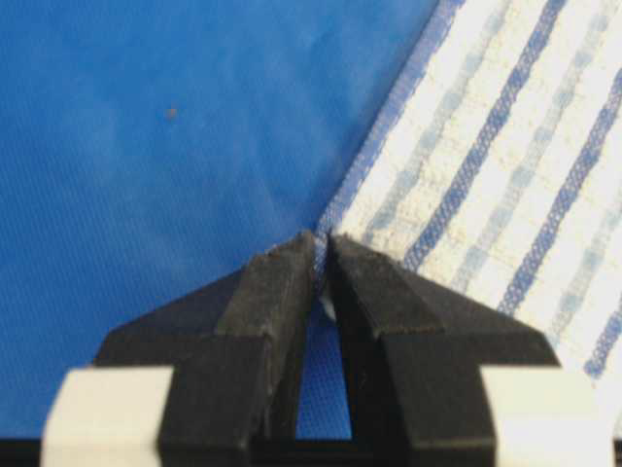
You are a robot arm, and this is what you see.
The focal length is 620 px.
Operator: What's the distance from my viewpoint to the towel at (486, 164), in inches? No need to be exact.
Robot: 7 inches
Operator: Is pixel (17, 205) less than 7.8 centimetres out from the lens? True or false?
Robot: False
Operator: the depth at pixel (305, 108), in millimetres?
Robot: 165 millimetres
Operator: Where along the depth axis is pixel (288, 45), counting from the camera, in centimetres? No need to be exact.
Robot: 17 centimetres
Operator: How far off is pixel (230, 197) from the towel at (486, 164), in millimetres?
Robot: 71 millimetres
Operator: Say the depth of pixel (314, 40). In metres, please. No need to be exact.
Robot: 0.17 metres
